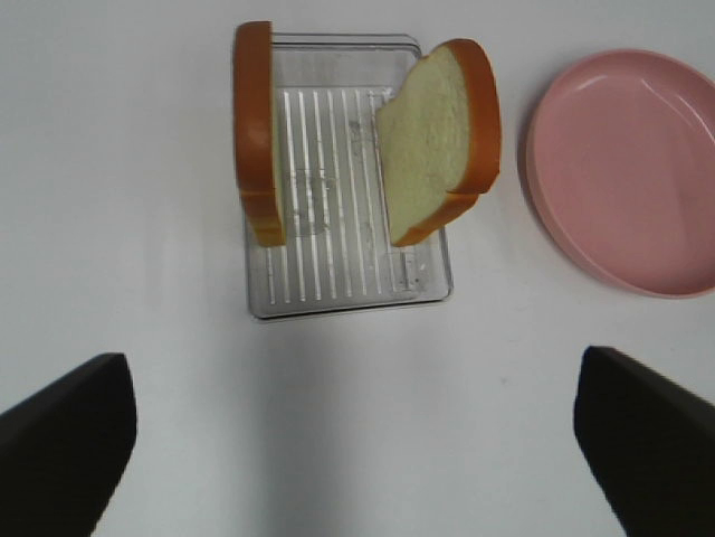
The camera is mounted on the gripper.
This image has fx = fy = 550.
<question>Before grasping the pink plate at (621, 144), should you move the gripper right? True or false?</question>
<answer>True</answer>
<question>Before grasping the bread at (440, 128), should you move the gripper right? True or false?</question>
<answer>True</answer>
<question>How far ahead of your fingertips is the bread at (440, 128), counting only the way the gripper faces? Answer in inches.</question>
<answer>9 in from the fingertips.</answer>
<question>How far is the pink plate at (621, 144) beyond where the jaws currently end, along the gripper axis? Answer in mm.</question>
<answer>The pink plate at (621, 144) is 362 mm ahead.</answer>
